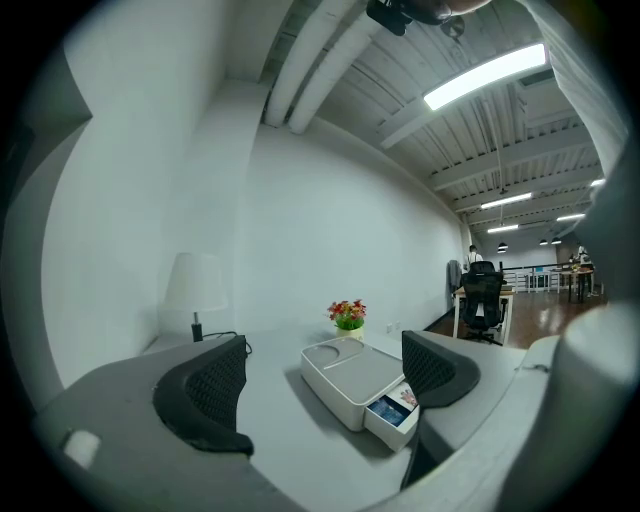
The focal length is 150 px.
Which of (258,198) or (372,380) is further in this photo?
(258,198)

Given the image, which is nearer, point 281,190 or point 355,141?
point 281,190

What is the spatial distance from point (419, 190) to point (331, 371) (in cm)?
301.1

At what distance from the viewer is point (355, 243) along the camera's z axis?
1.420 meters

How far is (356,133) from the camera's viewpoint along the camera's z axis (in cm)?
147.7

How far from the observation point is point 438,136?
5.078 ft

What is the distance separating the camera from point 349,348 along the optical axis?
1.356ft

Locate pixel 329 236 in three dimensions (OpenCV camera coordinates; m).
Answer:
(0.051, -0.174, 1.278)

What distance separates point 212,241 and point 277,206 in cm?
54.9

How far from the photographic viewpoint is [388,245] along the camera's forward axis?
5.516ft

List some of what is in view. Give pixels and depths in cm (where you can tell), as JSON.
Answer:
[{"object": "box", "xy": [349, 369], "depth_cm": 31.2}, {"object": "open drawer", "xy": [391, 416]}]

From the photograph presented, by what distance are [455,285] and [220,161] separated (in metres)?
4.253

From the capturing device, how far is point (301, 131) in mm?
1183

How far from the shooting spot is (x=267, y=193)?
1037 mm

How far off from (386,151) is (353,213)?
4.023 ft

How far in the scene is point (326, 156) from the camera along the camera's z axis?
1344mm

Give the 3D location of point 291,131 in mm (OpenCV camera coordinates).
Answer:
(-301, -1184, 1168)

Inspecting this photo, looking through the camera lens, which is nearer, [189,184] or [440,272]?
[189,184]
